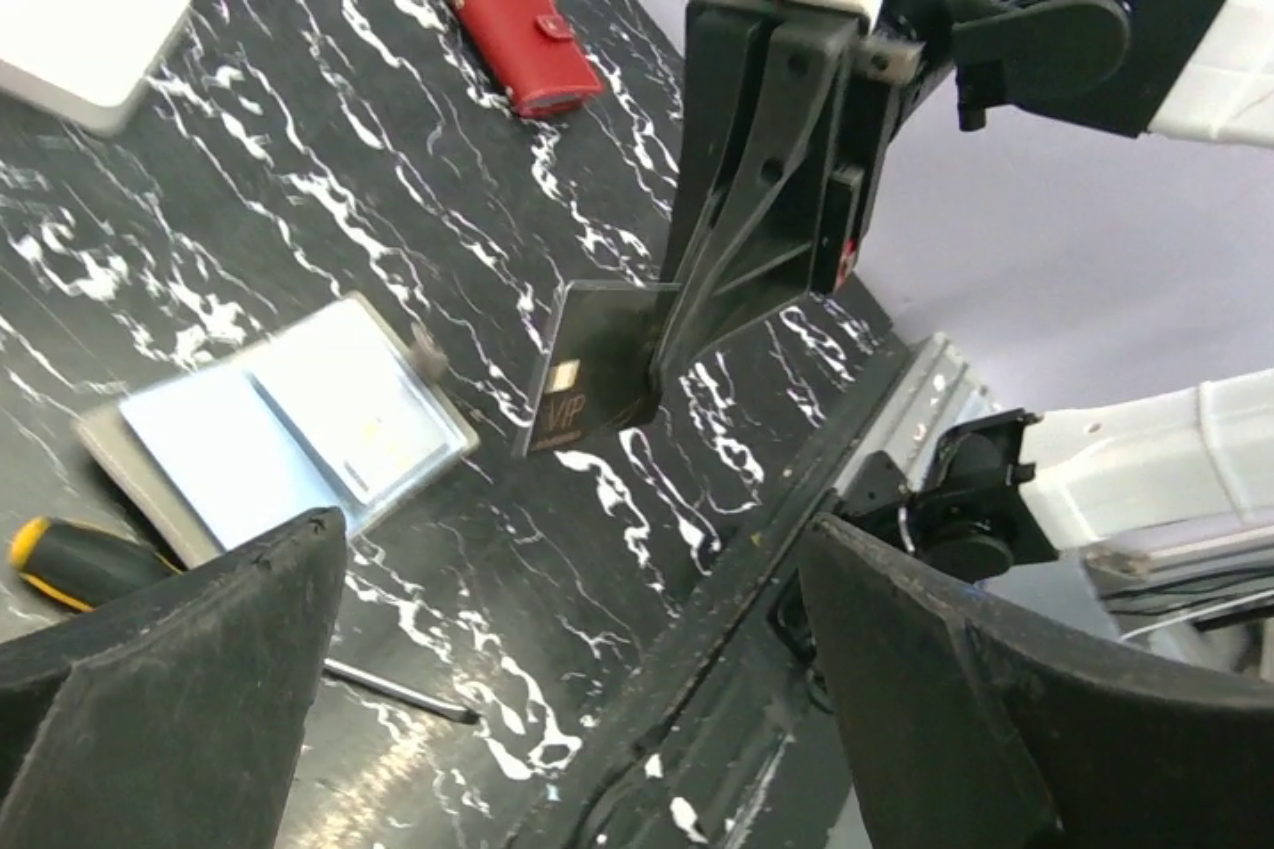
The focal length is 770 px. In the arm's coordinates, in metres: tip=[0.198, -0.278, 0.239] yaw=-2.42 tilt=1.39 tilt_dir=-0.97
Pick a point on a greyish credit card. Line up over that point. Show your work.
Greyish credit card: at (593, 396)
Spot straight below the gripper: (280, 688)
Error right in the image ~ 0.042 m
Error up in the image ~ 0.069 m
Image right, in the arm's axes = (cos(yaw), sin(yaw)) = (cos(-2.42), sin(-2.42)) = (-0.751, -0.661)
Image up, in the arm's axes = (-sin(yaw), cos(yaw)) = (0.661, -0.751)
Move = error right * image right + error up * image up = 0.042 * (-0.751, -0.661) + 0.069 * (0.661, -0.751) = (0.014, -0.080) m
Goal = tip + move = (0.198, -0.278) + (0.014, -0.080) = (0.212, -0.358) m
Distance to move = sqrt(0.014**2 + (-0.080)**2) = 0.081 m
Already lined up (within 0.02 m)? 0.081 >= 0.02, so no
